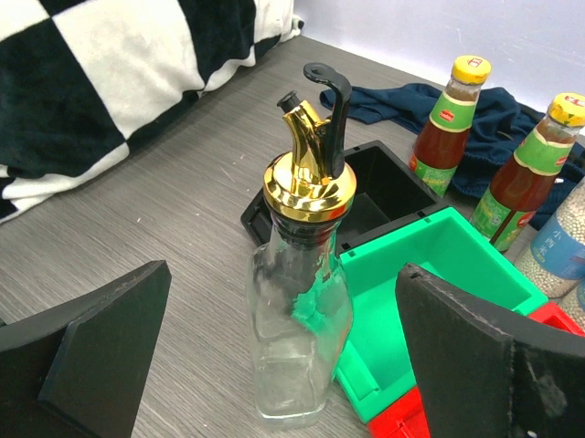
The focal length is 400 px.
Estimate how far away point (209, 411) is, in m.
0.337
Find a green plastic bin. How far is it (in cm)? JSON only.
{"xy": [438, 244], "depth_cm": 41.5}
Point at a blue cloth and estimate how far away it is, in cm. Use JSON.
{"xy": [505, 120], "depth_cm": 51.8}
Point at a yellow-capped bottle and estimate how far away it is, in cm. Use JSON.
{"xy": [510, 203], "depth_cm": 38.9}
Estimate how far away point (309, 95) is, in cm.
66.2
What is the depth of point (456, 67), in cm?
36.4
